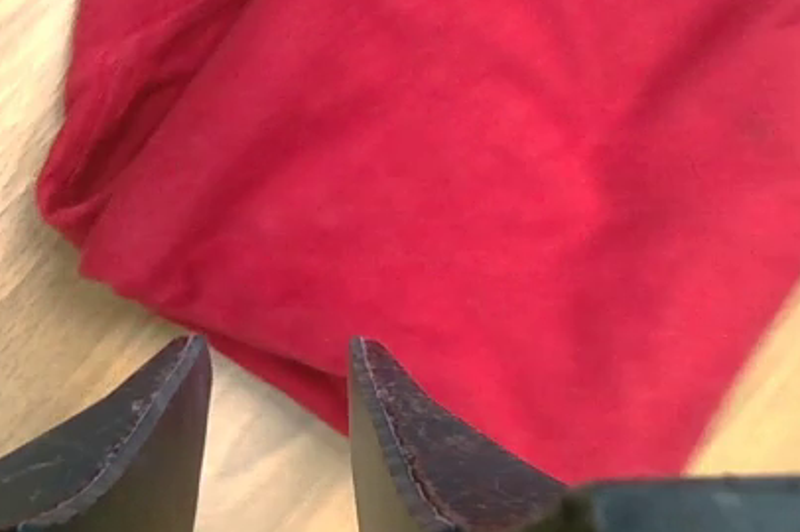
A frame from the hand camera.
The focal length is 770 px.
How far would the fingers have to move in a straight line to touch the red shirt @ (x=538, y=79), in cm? ~12.7 cm
